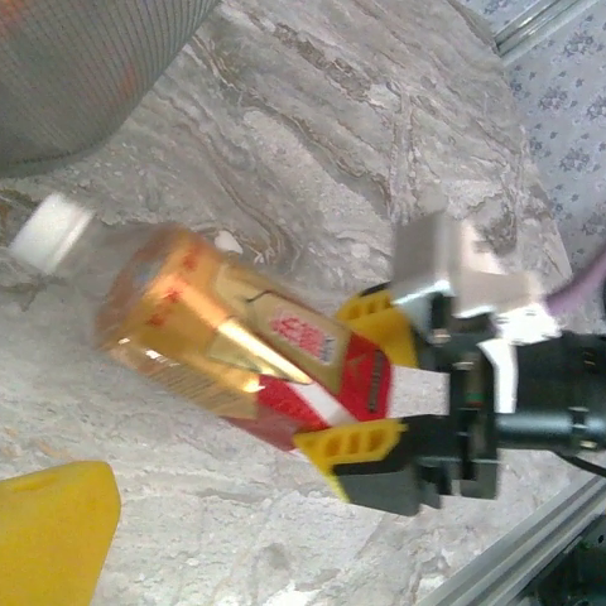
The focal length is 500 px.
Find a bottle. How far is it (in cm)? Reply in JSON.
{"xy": [182, 314], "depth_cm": 19.5}
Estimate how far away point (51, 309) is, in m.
0.266
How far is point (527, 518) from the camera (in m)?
0.500
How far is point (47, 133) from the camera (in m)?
0.249
